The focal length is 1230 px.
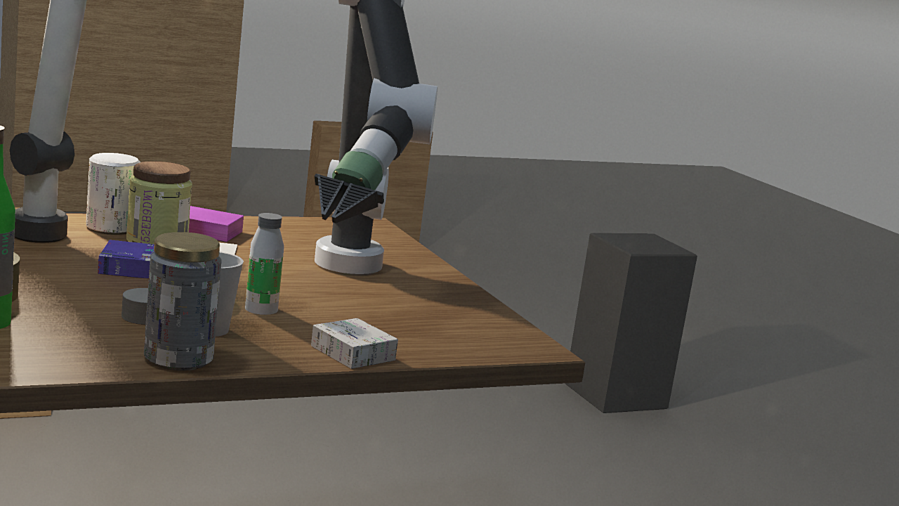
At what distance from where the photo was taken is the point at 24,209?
5.795ft

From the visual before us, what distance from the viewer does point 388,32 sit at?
5.278 feet

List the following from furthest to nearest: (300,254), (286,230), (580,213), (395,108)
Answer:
(580,213)
(286,230)
(300,254)
(395,108)

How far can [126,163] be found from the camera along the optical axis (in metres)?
1.825

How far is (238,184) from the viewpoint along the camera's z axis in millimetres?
5529

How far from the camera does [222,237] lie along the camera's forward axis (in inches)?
74.29

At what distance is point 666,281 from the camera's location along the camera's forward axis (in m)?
3.410

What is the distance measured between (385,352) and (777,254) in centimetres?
439.8

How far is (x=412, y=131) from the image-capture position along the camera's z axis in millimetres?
1602

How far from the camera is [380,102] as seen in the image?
1.595m

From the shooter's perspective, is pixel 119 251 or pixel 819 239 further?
pixel 819 239

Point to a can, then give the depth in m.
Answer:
[109, 192], 1.824 m

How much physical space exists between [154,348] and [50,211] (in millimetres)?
501

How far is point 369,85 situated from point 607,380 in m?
1.915

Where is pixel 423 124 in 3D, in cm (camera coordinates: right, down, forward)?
(-3.3, -16.7, 159.9)

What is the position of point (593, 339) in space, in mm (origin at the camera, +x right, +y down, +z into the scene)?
(410, 246, 3495)

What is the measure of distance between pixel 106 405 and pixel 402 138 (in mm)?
507

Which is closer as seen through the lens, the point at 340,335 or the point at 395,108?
the point at 340,335
